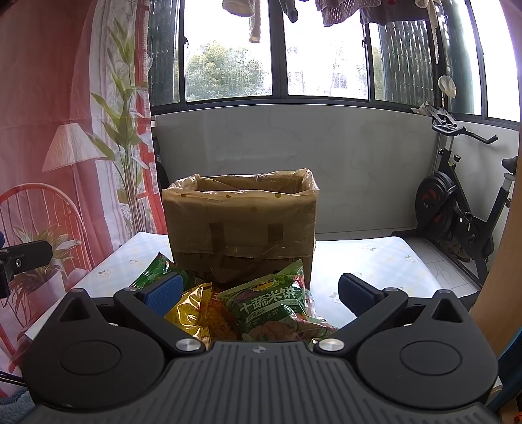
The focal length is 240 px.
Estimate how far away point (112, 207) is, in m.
0.739
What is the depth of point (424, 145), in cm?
161.5
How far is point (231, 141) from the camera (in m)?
1.629
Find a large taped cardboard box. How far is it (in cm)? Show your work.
Pixel: (234, 228)
Opposite edges: (166, 224), (314, 227)
Span in pixels = sqrt((314 - 166)**2 + (227 - 224)**2) = 148 px
Real span ~ 29.1 cm
Depth = focal length * real span / span in pixels = 240 * 29.1 / 148 = 47.2 cm
